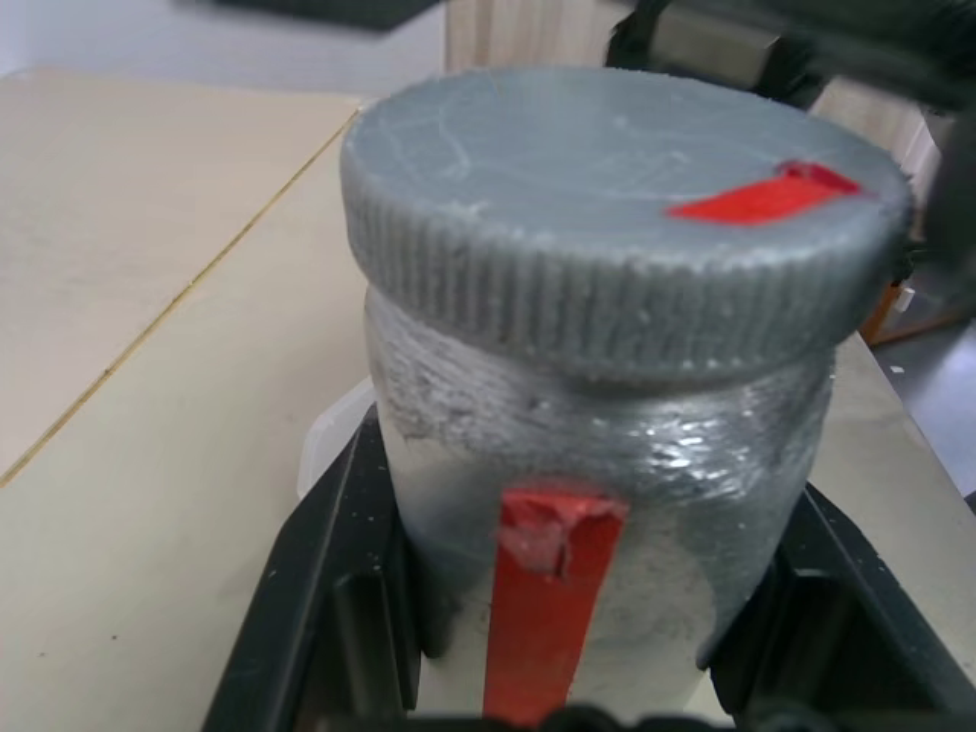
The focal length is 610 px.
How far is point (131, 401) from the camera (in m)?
0.250
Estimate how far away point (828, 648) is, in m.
0.062
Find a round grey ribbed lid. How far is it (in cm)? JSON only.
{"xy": [560, 270], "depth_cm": 4.6}
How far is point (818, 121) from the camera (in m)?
0.064
